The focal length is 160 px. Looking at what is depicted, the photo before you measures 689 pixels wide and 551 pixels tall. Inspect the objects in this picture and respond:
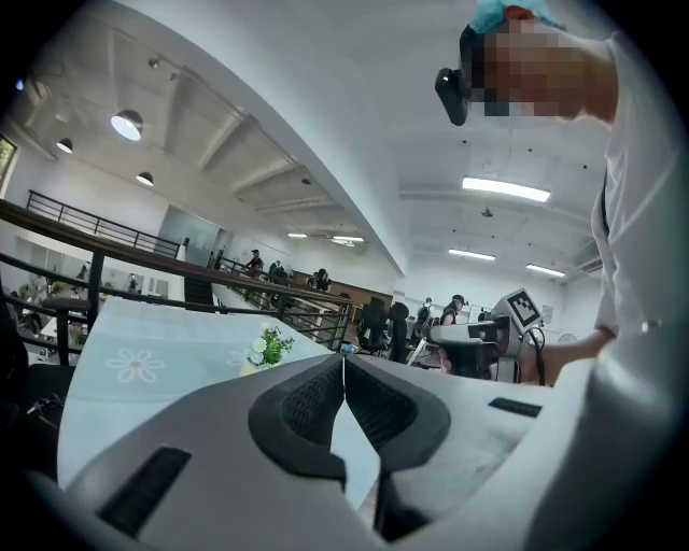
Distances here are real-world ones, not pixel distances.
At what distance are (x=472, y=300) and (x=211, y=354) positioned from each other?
241.79 inches

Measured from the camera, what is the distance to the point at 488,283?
4.324 m

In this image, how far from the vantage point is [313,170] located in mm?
1482

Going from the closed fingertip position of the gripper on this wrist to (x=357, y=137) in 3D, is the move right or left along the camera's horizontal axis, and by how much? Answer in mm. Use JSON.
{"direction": "right", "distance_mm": 170}

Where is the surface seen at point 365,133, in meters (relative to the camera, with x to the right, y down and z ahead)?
(0.296, -1.974, 1.839)

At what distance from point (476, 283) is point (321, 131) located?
5.835 meters

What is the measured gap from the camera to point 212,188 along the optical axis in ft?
15.411

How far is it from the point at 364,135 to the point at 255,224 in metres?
6.027

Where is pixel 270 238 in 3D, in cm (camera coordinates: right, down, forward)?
(-310.1, -156.3, 644.9)

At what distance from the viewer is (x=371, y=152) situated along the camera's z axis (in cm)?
207.6

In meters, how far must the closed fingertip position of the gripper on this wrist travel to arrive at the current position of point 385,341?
2.686

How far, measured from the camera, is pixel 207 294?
4624 mm

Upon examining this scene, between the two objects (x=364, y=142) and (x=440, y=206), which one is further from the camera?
(x=440, y=206)

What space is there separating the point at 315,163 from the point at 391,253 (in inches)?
101.88

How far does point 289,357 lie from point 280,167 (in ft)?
15.041

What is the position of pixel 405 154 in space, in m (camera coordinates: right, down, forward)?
(1.103, -2.188, 2.442)

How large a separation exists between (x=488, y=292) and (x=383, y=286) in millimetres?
3578

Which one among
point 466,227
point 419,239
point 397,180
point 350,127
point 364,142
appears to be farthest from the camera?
point 419,239

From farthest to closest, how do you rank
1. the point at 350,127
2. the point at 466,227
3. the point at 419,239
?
the point at 419,239, the point at 466,227, the point at 350,127

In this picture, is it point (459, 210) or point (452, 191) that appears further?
point (459, 210)

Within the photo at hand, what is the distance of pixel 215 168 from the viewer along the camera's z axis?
13.008 feet

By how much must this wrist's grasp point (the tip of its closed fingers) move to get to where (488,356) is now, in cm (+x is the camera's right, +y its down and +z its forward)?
(22.1, 7.7, 8.2)

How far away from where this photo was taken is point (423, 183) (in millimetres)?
2972

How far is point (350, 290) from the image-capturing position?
6.204 meters

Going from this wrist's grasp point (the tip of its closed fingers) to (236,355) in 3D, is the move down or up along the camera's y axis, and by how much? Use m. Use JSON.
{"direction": "down", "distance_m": 0.255}

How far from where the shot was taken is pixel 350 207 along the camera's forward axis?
80.63 inches
